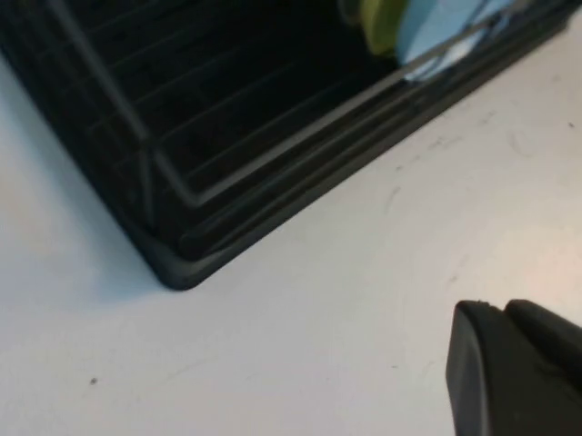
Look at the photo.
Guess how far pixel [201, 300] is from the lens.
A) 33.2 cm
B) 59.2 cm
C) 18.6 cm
A

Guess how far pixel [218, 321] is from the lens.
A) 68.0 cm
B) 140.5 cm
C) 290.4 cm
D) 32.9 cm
D

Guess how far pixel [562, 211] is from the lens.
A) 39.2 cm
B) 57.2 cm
A

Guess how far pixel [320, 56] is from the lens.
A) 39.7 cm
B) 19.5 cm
A

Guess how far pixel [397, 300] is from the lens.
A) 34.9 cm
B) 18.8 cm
A

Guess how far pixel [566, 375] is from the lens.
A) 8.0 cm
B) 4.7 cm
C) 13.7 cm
A

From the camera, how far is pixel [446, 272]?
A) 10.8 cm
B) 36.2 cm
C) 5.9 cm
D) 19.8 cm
B

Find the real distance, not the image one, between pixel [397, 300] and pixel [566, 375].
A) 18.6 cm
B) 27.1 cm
B

